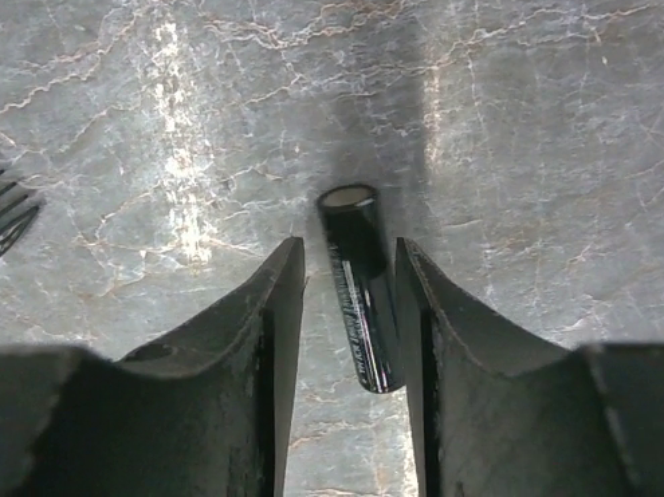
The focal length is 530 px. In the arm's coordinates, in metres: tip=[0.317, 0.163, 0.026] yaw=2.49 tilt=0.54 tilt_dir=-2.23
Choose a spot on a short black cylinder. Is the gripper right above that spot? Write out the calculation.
Short black cylinder: at (349, 209)
Where the gripper would land: (350, 249)
Gap right in the image: about 0.001 m
Gap up in the image: about 0.011 m
Image right, in the arm's axes = (cos(yaw), sin(yaw)) = (cos(2.49), sin(2.49)) = (-0.795, 0.606)
Image up, in the arm's axes = (-sin(yaw), cos(yaw)) = (-0.606, -0.795)
Move = gap right * image right + gap up * image up = 0.001 * (-0.795, 0.606) + 0.011 * (-0.606, -0.795) = (-0.007, -0.008) m
Goal = tip + move = (0.317, 0.163) + (-0.007, -0.008) = (0.310, 0.155) m
Length of the move = sqrt((-0.007)^2 + (-0.008)^2) = 0.011 m
Lined up (within 0.02 m)? 0.011 < 0.02, so yes
